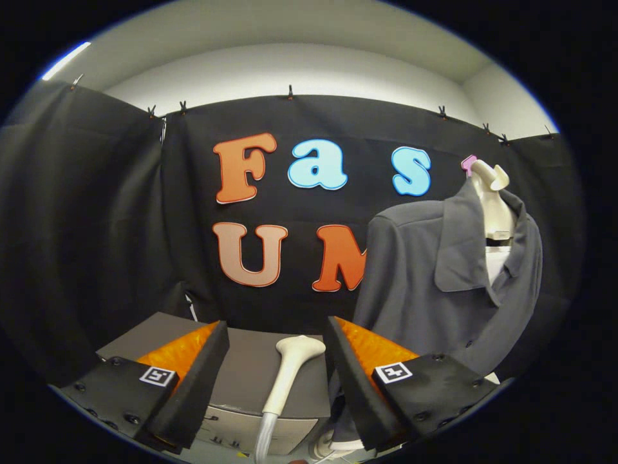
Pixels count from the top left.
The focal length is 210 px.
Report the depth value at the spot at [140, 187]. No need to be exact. Approx. 71 cm
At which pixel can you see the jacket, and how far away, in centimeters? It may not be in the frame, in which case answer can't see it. [440, 290], 24 cm
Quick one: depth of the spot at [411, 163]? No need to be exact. Approx. 82 cm
